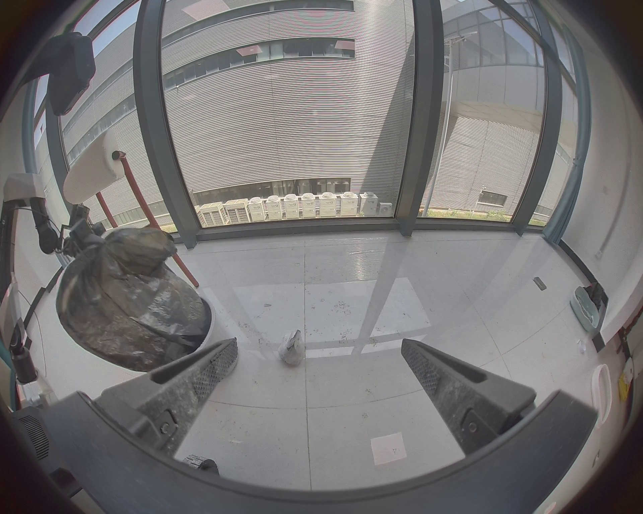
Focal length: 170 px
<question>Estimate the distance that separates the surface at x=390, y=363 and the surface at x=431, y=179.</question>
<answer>Roughly 1.103 metres.</answer>
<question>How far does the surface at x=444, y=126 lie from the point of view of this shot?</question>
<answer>Roughly 0.748 metres.</answer>
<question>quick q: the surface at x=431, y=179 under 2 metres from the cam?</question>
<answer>Yes.</answer>
